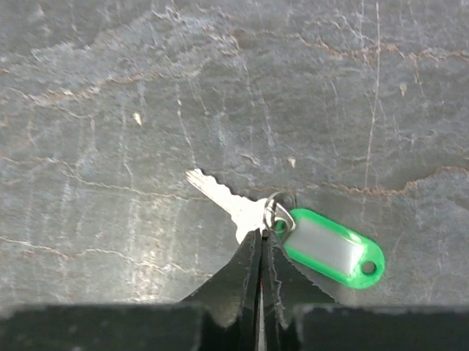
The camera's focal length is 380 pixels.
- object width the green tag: 2.2 cm
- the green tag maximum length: 4.2 cm
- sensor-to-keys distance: 16.5 cm
